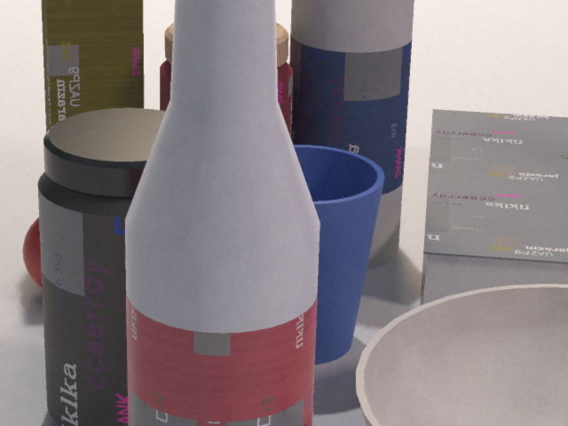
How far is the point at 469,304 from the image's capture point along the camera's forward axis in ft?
2.008

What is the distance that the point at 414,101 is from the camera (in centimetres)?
99.5

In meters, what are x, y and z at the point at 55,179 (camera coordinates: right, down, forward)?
(-0.086, -0.012, 0.553)

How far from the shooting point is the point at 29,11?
1174 mm

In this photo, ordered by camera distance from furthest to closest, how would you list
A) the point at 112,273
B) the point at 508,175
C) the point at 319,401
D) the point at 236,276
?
the point at 508,175 > the point at 319,401 > the point at 112,273 > the point at 236,276

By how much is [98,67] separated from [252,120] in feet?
0.945

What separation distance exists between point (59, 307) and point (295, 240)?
162mm

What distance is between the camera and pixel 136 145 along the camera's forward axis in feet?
1.822

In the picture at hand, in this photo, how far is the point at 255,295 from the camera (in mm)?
433

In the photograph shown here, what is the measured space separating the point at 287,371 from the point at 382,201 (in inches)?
11.66

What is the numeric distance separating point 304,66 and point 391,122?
51 millimetres

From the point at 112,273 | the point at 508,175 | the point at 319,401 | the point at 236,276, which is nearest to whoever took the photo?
the point at 236,276

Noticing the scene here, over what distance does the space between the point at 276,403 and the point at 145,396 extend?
0.133 ft

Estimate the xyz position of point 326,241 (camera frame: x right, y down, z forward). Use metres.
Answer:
(0.018, 0.012, 0.624)

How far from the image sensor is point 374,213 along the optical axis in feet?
2.095

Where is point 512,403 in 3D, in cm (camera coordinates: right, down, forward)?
(9.4, 7.8, 60.7)

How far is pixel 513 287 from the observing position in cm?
61.9

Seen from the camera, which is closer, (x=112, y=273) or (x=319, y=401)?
(x=112, y=273)

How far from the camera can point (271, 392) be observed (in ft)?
1.473

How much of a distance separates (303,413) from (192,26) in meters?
0.129

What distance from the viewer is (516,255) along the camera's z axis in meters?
0.694

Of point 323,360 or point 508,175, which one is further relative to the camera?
point 508,175

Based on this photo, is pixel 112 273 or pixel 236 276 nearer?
pixel 236 276
